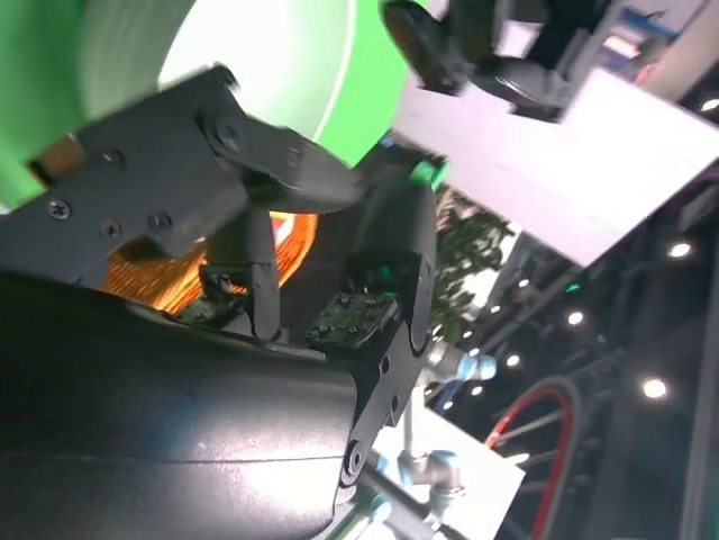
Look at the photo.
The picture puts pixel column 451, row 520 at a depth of 5.4 feet.
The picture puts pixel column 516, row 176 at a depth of 8.2 feet.
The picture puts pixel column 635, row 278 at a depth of 14.0 feet.
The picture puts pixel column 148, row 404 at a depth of 0.2 feet.
